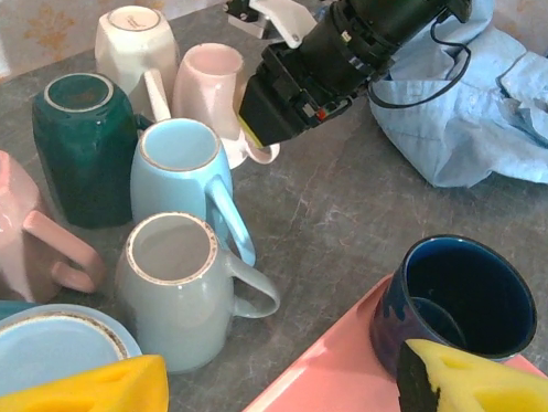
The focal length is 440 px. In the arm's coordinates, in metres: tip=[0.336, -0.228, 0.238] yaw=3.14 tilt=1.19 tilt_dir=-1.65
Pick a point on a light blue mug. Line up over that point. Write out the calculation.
Light blue mug: at (187, 173)
Where the gripper would land: below the picture
Error right in the picture ≈ -0.042 m
Error up in the picture ≈ 0.172 m
Picture right, in the arm's axes = (cos(yaw), sin(yaw)) = (cos(3.14), sin(3.14)) = (-1.000, 0.002)
Picture up, in the arm's axes = (-sin(yaw), cos(yaw)) = (-0.002, -1.000)
Move = error right × picture right + error up × picture up = -0.042 × (-1.000, 0.002) + 0.172 × (-0.002, -1.000) = (0.042, -0.172) m
Goal = tip + move = (0.336, -0.228) + (0.042, -0.172) = (0.378, -0.400) m
Length of the move = √(0.042² + (-0.172)²) = 0.177 m
Lined up before the move (within 0.02 m)? 0.177 ≥ 0.02, so no
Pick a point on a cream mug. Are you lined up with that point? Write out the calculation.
Cream mug: at (135, 37)
Where the gripper would land: below the picture
Error right in the picture ≈ -0.110 m
Error up in the picture ≈ 0.325 m
Picture right, in the arm's axes = (cos(yaw), sin(yaw)) = (cos(3.14), sin(3.14)) = (-1.000, 0.002)
Picture up, in the arm's axes = (-sin(yaw), cos(yaw)) = (-0.002, -1.000)
Move = error right × picture right + error up × picture up = -0.110 × (-1.000, 0.002) + 0.325 × (-0.002, -1.000) = (0.109, -0.325) m
Goal = tip + move = (0.336, -0.228) + (0.109, -0.325) = (0.445, -0.553) m
Length of the move = √(0.109² + (-0.325)²) = 0.343 m
Lined up (within 0.02 m)? 0.343 ≥ 0.02, so no
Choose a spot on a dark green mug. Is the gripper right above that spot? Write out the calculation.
Dark green mug: at (84, 140)
Where the gripper would land: below the picture
Error right in the picture ≈ -0.120 m
Error up in the picture ≈ 0.202 m
Picture right, in the arm's axes = (cos(yaw), sin(yaw)) = (cos(3.14), sin(3.14)) = (-1.000, 0.002)
Picture up, in the arm's axes = (-sin(yaw), cos(yaw)) = (-0.002, -1.000)
Move = error right × picture right + error up × picture up = -0.120 × (-1.000, 0.002) + 0.202 × (-0.002, -1.000) = (0.120, -0.202) m
Goal = tip + move = (0.336, -0.228) + (0.120, -0.202) = (0.456, -0.430) m
Length of the move = √(0.120² + (-0.202)²) = 0.235 m
Lined up (within 0.02 m)? 0.235 ≥ 0.02, so no
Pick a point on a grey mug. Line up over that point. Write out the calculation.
Grey mug: at (172, 285)
Where the gripper would land: below the picture
Error right in the picture ≈ -0.039 m
Error up in the picture ≈ 0.088 m
Picture right, in the arm's axes = (cos(yaw), sin(yaw)) = (cos(3.14), sin(3.14)) = (-1.000, 0.002)
Picture up, in the arm's axes = (-sin(yaw), cos(yaw)) = (-0.002, -1.000)
Move = error right × picture right + error up × picture up = -0.039 × (-1.000, 0.002) + 0.088 × (-0.002, -1.000) = (0.039, -0.088) m
Goal = tip + move = (0.336, -0.228) + (0.039, -0.088) = (0.375, -0.316) m
Length of the move = √(0.039² + (-0.088)²) = 0.096 m
Lined up before the move (within 0.02 m)? 0.096 ≥ 0.02, so no
